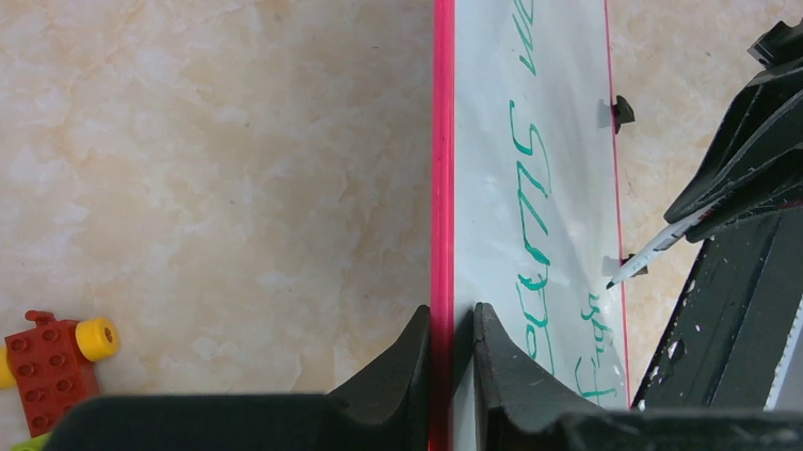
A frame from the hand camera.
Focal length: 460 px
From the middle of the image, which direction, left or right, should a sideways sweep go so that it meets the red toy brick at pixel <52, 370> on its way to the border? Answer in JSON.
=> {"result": "left"}
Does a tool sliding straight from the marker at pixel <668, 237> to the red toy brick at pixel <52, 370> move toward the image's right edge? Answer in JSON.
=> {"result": "no"}
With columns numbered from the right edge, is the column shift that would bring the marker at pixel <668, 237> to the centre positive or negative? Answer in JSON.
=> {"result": "positive"}
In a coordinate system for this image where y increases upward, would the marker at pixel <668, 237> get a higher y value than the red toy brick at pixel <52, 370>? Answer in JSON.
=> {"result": "yes"}
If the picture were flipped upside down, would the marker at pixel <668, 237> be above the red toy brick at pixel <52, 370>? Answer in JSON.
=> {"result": "no"}
